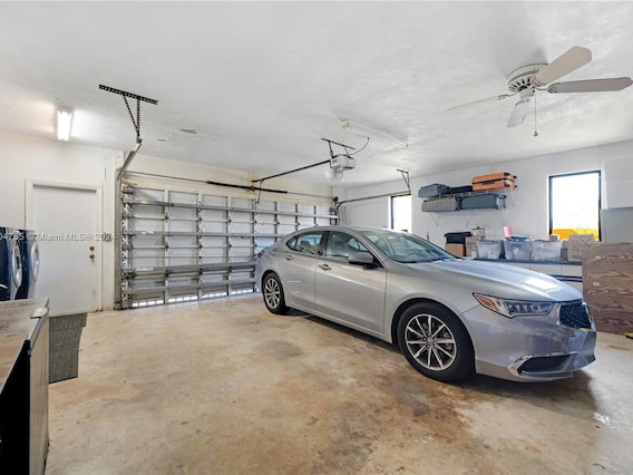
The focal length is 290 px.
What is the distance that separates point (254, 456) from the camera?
1.54 metres

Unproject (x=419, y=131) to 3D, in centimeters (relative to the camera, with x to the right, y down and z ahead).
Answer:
(145, -148, 396)

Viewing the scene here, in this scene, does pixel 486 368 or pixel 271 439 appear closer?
pixel 271 439

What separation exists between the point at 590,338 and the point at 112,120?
549 centimetres

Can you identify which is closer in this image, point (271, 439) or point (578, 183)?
point (271, 439)

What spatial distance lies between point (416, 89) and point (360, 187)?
17.7 feet

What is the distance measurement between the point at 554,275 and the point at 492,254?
945 millimetres

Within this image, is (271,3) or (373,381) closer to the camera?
(271,3)

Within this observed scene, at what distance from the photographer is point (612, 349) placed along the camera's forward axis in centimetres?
293

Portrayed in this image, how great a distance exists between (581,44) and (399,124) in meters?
1.86

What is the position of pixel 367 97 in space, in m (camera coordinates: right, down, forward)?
(0.55, -1.48, 3.04)

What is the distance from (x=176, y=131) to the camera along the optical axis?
4199 mm

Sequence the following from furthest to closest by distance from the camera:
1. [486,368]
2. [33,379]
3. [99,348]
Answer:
[99,348] > [486,368] > [33,379]

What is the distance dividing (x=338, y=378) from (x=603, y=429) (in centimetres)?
171

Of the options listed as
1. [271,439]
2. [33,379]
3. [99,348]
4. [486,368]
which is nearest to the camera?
[33,379]

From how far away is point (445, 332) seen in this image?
7.49ft

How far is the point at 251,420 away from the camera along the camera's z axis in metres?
1.84

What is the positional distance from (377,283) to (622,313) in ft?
11.3

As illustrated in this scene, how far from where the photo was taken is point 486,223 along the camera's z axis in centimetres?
568

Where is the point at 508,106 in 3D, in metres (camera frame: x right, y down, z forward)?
(2.19, -1.49, 3.18)

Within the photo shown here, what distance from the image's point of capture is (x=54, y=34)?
221 centimetres

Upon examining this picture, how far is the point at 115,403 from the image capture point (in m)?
2.10

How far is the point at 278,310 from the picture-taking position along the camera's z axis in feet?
14.1
